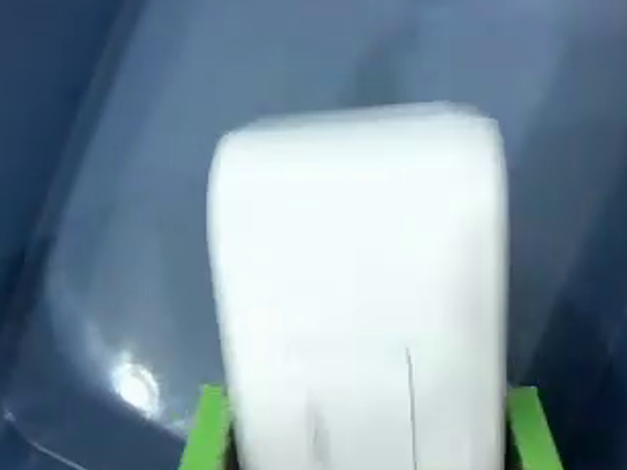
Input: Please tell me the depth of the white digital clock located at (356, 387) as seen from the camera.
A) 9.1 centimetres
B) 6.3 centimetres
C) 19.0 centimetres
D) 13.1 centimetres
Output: D) 13.1 centimetres
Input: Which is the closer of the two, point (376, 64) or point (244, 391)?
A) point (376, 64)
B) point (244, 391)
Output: B) point (244, 391)
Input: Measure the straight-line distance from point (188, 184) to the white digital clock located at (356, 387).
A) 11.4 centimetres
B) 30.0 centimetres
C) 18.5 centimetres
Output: A) 11.4 centimetres
